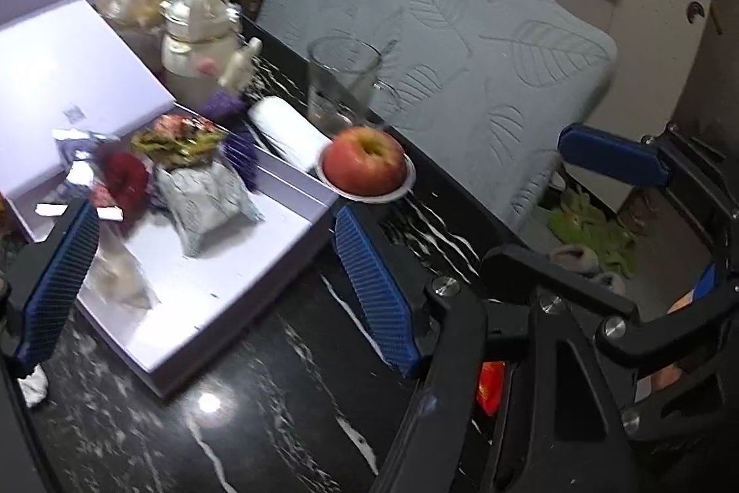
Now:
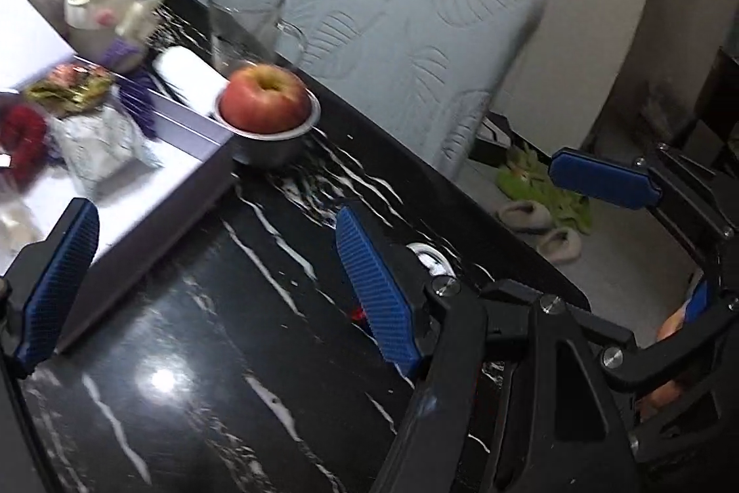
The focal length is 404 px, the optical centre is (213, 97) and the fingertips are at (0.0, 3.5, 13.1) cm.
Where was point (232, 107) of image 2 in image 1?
[336, 169]
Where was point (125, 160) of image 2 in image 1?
[231, 214]
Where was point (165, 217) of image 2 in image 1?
[275, 274]
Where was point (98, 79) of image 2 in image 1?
[208, 134]
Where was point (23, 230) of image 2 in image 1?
[130, 280]
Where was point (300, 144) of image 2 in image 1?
[393, 203]
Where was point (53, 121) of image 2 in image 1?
[159, 172]
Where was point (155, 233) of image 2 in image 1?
[260, 288]
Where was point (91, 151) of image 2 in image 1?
[201, 206]
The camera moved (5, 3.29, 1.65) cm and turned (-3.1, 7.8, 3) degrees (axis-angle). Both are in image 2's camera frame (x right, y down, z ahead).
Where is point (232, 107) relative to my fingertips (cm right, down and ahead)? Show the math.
Same point in image 1: (336, 169)
Lens distortion: too large to triangulate
Depth by eye ≈ 35.1 cm
Right of the camera = (x − centre x) × depth ÷ focal length = (232 − 213) × 35.1 ÷ 404 = 1.7 cm
Down from the camera = (y − centre y) × depth ÷ focal length = (107 − 97) × 35.1 ÷ 404 = 0.9 cm
Offset = (right, down, depth) − fingertips = (1.7, 0.9, 35.1) − (0.0, 3.5, 13.1) = (1.7, -2.6, 22.0) cm
Between the fingers? no
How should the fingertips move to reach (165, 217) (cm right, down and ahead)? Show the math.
Same point in image 1: (275, 274)
Lens distortion: too large to triangulate
Depth by eye ≈ 29.2 cm
Right of the camera ≈ -3.6 cm
Down from the camera ≈ 9.0 cm
Offset = (right, down, depth) − fingertips = (-3.6, 9.0, 29.2) − (0.0, 3.5, 13.1) = (-3.6, 5.5, 16.1) cm
Between the fingers? no
